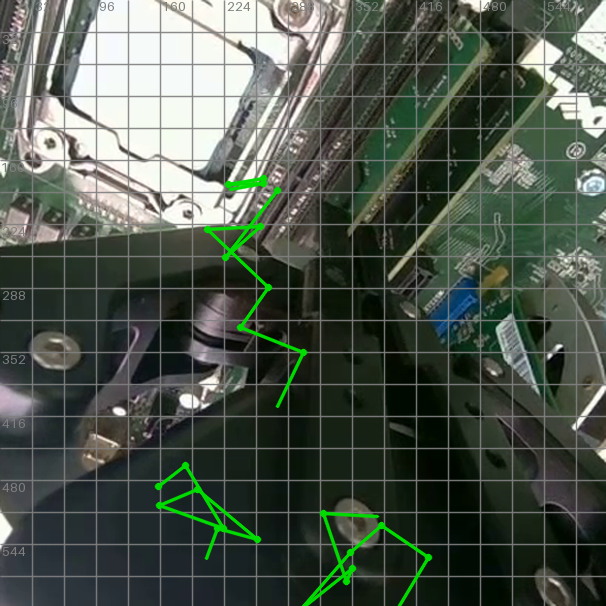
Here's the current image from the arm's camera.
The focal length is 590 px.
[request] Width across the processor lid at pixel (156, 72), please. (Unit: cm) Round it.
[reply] around 4 cm
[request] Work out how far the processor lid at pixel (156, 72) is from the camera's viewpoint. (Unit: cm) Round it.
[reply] around 16 cm
